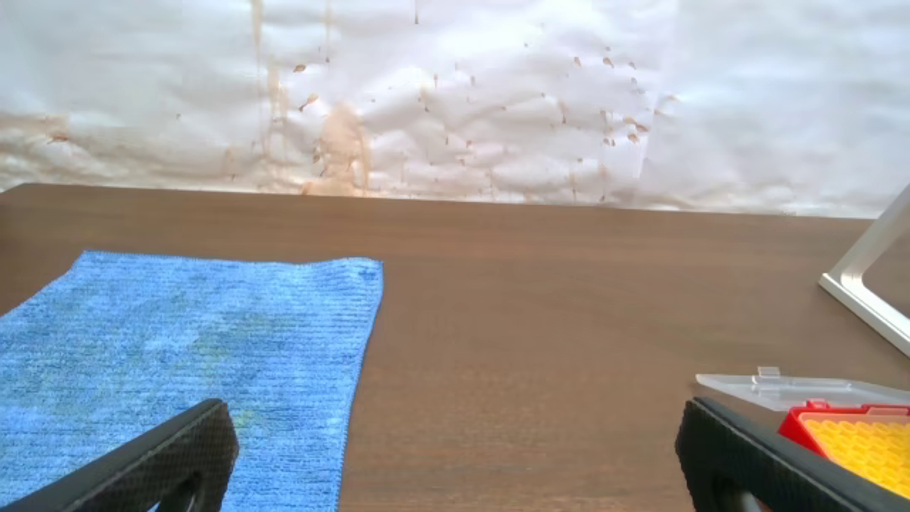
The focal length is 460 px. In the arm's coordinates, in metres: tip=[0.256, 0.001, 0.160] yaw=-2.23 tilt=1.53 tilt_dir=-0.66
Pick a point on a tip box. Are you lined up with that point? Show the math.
Tip box: pixel (853, 435)
Spot straight below the gripper: below the picture
Offset right in the picture ~ 0.239 m
Offset up in the picture ~ 0.129 m
Picture right, in the arm's axes = (cos(yaw), sin(yaw)) = (cos(-2.23), sin(-2.23)) = (-0.612, -0.790)
Picture up, in the arm's axes = (-sin(yaw), cos(yaw)) = (0.790, -0.612)
Move = offset right * picture right + offset up * picture up = 0.239 * (-0.612, -0.790) + 0.129 * (0.790, -0.612) = (-0.044, -0.268) m
Goal = tip + move = (0.256, 0.001) + (-0.044, -0.268) = (0.212, -0.267) m
Length of the move = sqrt((-0.044)**2 + (-0.268)**2) = 0.272 m
Lined up (within 0.02 m)? 0.272 >= 0.02, so no
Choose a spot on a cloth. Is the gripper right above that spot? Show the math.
Cloth: pixel (169, 354)
Spot straight below the gripper: below the picture
Offset right in the picture ~ -0.207 m
Offset up in the picture ~ 0.180 m
Picture right, in the arm's axes = (cos(yaw), sin(yaw)) = (cos(-2.23), sin(-2.23)) = (-0.612, -0.790)
Picture up, in the arm's axes = (-sin(yaw), cos(yaw)) = (0.790, -0.612)
Move = offset right * picture right + offset up * picture up = -0.207 * (-0.612, -0.790) + 0.180 * (0.790, -0.612) = (0.269, 0.053) m
Goal = tip + move = (0.256, 0.001) + (0.269, 0.053) = (0.525, 0.054) m
Length of the move = sqrt(0.269**2 + 0.053**2) = 0.274 m
Lined up (within 0.02 m)? 0.274 >= 0.02, so no
